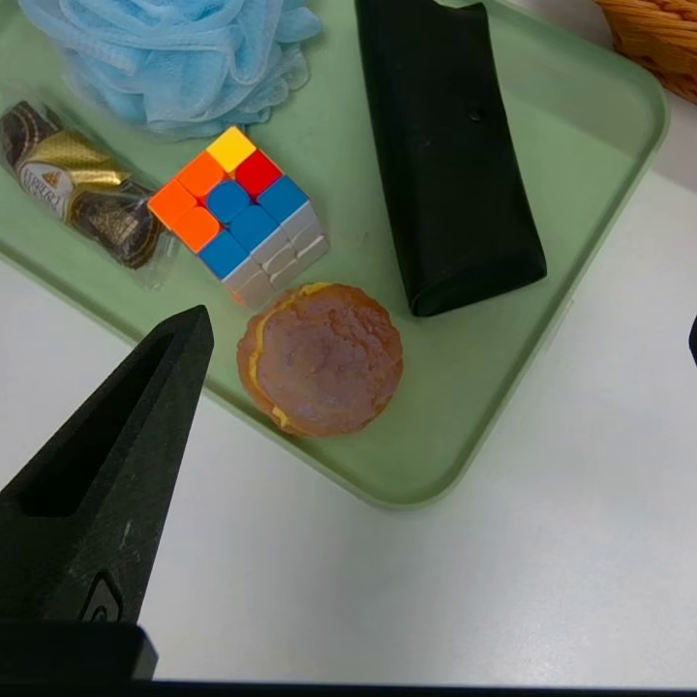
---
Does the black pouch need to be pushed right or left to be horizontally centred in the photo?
left
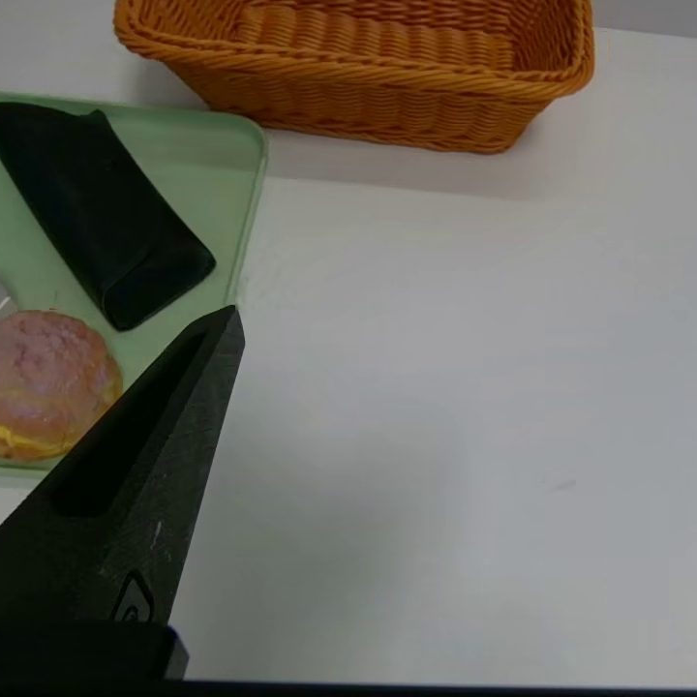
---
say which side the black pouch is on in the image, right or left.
left
